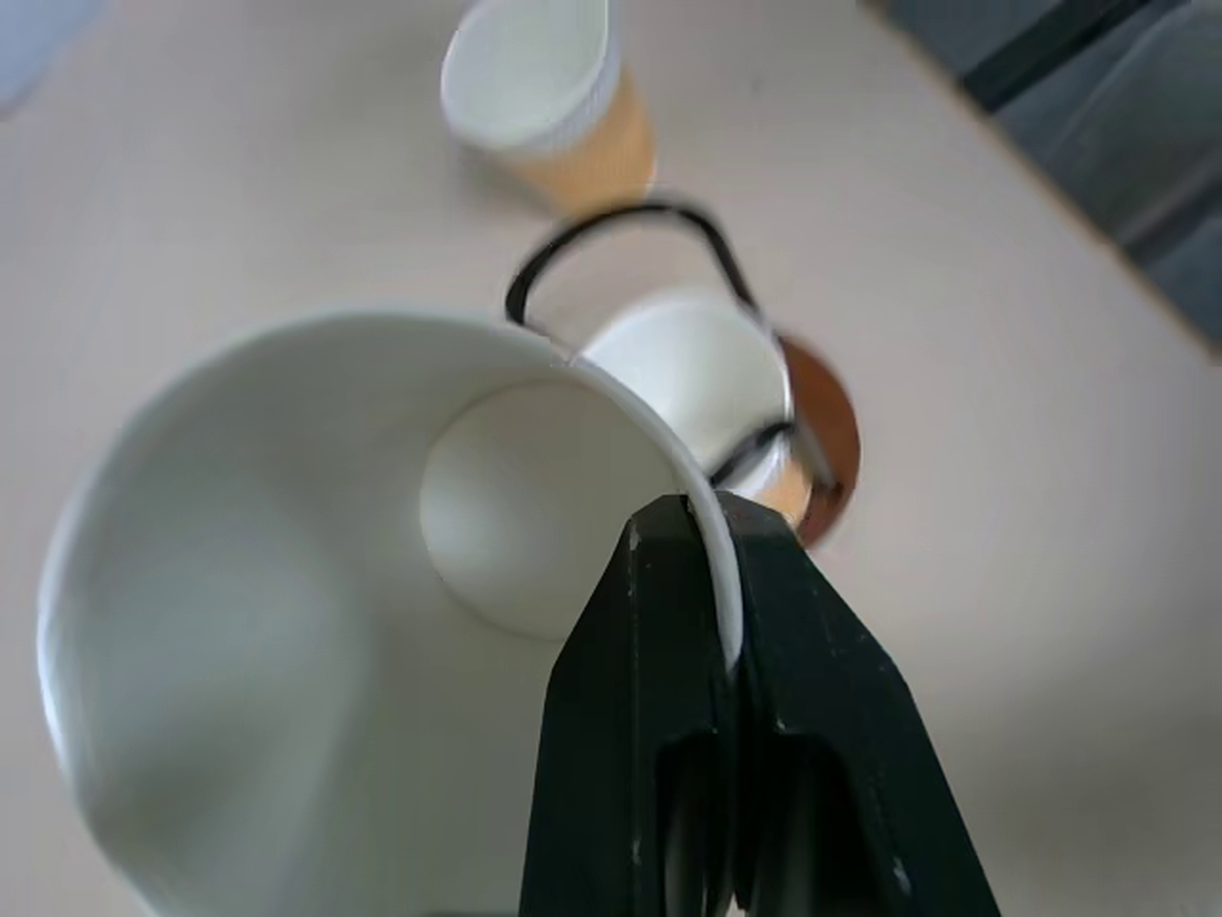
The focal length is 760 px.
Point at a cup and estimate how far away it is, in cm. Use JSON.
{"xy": [583, 106], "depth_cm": 28.1}
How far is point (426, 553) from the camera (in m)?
0.139
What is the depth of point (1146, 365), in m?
0.270
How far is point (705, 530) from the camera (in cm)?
7.4
